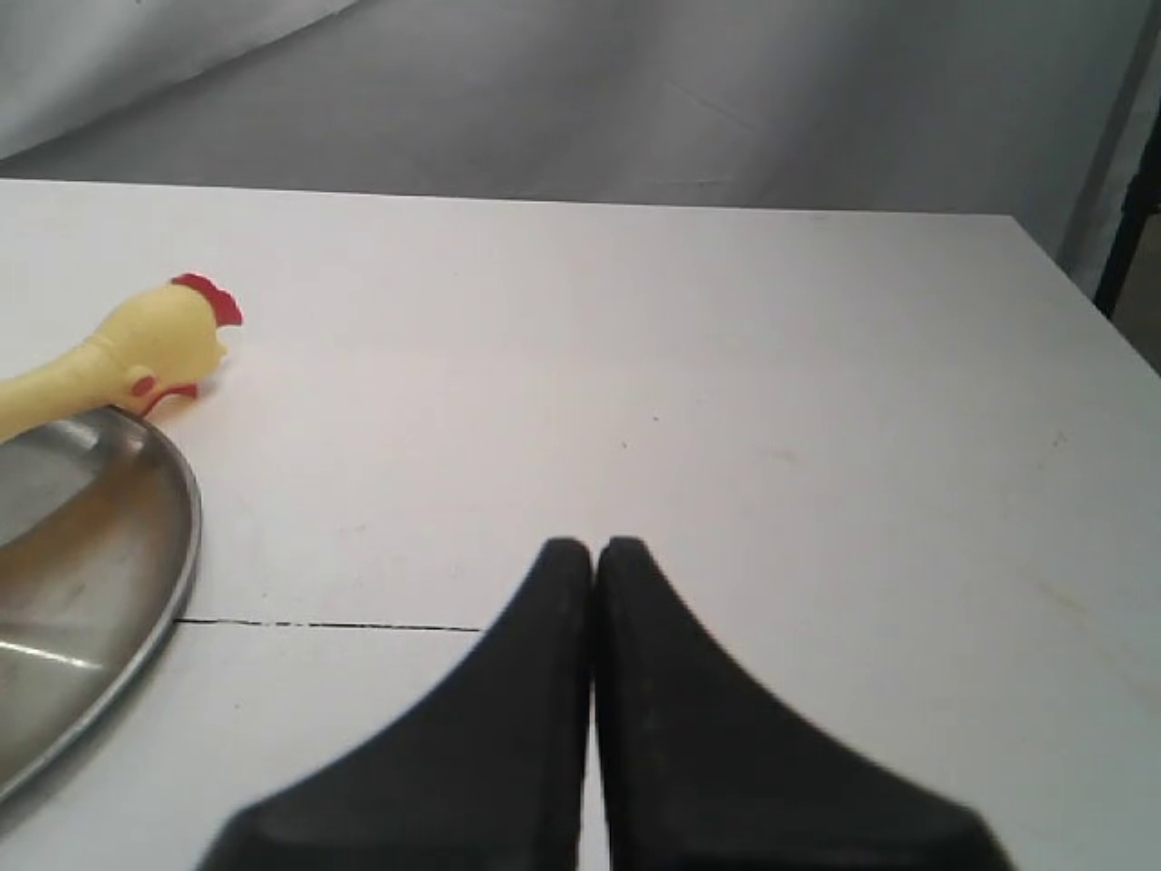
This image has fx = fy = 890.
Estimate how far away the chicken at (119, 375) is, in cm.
39.8
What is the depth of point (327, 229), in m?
0.631
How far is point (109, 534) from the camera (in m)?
0.369
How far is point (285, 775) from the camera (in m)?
0.287
